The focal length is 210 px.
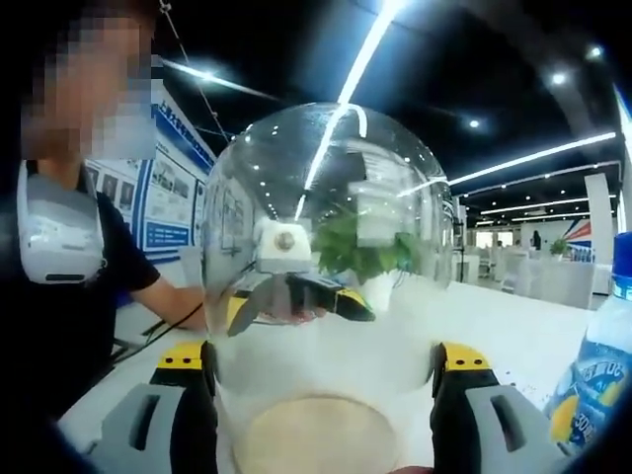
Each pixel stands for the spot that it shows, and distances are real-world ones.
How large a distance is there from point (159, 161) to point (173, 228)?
0.837 m

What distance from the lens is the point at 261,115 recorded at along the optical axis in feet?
8.684

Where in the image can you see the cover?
[331, 257]

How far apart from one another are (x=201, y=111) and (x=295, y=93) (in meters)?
1.357

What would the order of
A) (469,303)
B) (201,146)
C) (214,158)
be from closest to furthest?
(469,303)
(201,146)
(214,158)

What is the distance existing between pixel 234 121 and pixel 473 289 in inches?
143.95

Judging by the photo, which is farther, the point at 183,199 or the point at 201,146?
the point at 201,146

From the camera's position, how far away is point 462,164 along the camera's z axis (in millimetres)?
3193

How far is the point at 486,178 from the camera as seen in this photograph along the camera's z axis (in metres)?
3.327

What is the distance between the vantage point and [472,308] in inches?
21.69

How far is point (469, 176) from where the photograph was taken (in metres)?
3.495

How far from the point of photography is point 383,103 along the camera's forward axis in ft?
7.553

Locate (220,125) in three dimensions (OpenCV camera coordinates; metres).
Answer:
(-1.754, -1.981, 2.821)

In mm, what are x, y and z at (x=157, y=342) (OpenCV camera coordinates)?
(-320, 191, 271)

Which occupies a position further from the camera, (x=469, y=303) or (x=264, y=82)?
(x=264, y=82)

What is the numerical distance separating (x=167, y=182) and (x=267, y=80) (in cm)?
169.7

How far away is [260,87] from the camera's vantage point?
6.696ft

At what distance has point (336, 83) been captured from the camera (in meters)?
1.971

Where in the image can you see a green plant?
(357,251)
